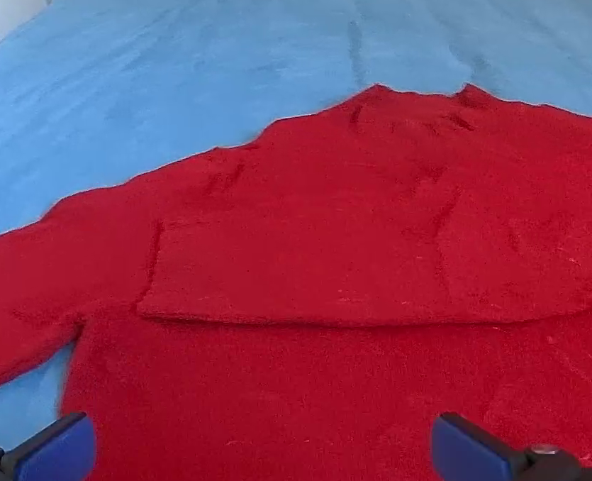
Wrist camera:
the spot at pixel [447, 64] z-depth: 46.5 cm
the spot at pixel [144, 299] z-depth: 25.2 cm
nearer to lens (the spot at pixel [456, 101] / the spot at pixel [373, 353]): the spot at pixel [373, 353]
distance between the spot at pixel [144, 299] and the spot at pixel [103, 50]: 47.7 cm
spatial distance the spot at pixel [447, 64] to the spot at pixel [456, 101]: 8.5 cm
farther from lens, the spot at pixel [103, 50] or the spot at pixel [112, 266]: the spot at pixel [103, 50]
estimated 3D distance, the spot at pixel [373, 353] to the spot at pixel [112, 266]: 15.0 cm
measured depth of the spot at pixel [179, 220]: 30.3 cm
